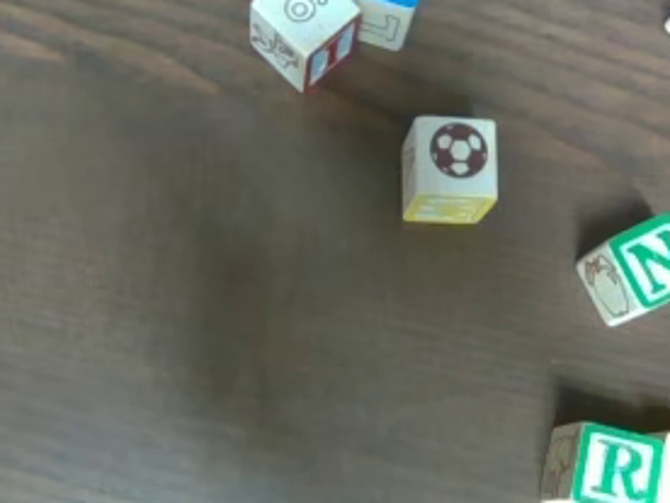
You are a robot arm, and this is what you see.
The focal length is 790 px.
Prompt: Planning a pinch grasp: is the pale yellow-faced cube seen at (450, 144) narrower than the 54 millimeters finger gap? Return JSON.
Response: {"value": true}

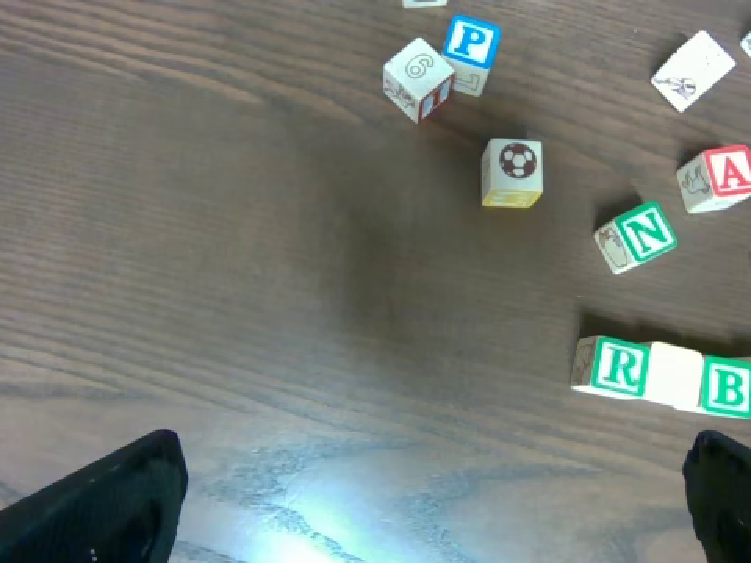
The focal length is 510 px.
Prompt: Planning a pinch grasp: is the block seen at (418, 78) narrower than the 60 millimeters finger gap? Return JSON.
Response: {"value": true}

